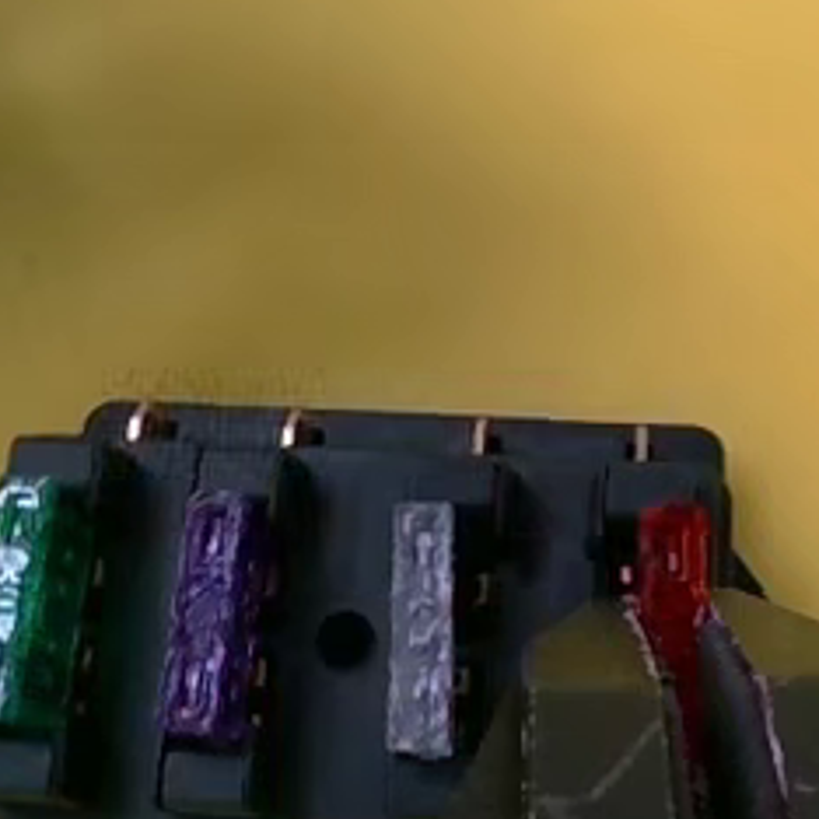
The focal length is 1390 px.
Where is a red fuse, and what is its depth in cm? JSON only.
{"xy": [677, 533], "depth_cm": 11.2}
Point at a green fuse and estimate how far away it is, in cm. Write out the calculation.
Pixel: (15, 656)
Endpoints: (7, 722), (47, 480)
Apparent size = √((47 − 7)² + (722 − 480)²) = 245 px
True size ≈ 2.1 cm
Distance = focal length × true size / apparent size = 1390 × 2.1 / 245 = 11.9 cm
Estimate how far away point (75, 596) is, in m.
0.123
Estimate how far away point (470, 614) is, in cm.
12.5
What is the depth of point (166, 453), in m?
0.130
